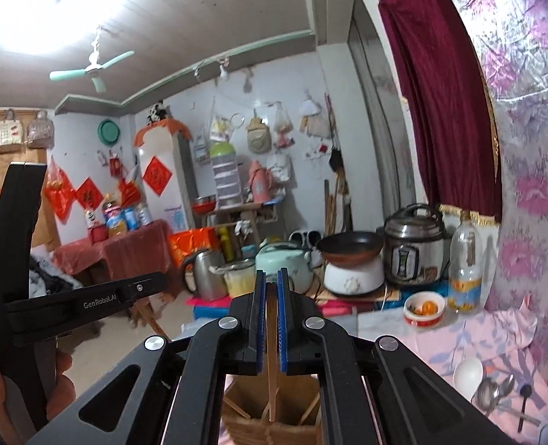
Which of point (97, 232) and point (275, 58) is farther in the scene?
point (275, 58)

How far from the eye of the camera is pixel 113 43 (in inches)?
41.01

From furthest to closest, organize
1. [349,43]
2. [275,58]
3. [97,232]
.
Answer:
[275,58] > [349,43] > [97,232]

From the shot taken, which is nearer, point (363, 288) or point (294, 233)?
point (363, 288)

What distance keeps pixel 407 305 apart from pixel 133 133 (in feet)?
10.98

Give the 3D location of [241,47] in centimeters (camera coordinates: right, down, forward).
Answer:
(-29.9, -161.3, 172.5)

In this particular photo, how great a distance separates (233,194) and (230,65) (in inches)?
53.68

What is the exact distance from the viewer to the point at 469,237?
0.48m

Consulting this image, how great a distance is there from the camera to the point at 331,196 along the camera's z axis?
7.443 feet

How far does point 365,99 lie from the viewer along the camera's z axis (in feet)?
6.02

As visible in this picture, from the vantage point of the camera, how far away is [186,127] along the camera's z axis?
243.0 centimetres

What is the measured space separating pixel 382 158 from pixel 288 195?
100.3 centimetres

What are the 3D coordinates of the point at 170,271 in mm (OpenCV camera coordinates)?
(-960, 458, 2005)

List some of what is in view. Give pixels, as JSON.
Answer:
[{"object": "black spoon", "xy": [523, 405]}, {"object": "wooden chopstick", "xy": [270, 389]}, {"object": "box", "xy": [272, 428]}, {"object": "white spoon", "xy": [467, 374]}]

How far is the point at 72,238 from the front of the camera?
177.3cm

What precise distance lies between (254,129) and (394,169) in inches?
55.67

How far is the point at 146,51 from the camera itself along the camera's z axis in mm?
1346

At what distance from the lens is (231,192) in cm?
212.6
